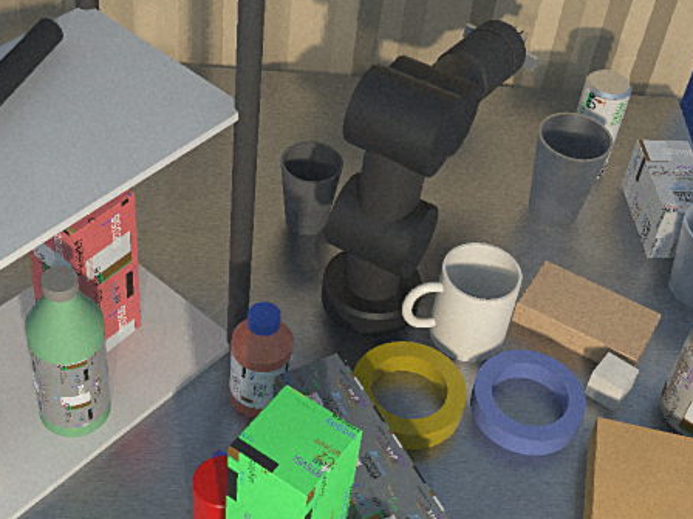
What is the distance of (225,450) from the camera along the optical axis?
1083 millimetres

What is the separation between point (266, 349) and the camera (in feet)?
3.44

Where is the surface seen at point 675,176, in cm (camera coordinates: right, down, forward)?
(37.1, -9.4, 130.2)

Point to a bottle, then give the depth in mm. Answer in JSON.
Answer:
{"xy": [259, 357], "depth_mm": 1050}

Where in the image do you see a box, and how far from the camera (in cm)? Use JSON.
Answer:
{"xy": [585, 315], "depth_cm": 120.3}

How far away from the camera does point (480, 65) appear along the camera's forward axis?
1.21 metres

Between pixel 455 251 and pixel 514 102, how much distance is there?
394mm

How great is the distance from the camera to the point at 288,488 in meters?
0.83

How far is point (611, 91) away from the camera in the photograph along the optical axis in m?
1.30

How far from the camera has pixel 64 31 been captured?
99.1cm

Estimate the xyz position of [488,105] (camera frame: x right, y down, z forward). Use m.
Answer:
(0.182, -0.198, 1.475)

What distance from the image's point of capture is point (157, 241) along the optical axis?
125.7 cm

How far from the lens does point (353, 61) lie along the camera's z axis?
58.55 inches

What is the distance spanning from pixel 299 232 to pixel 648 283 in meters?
0.39
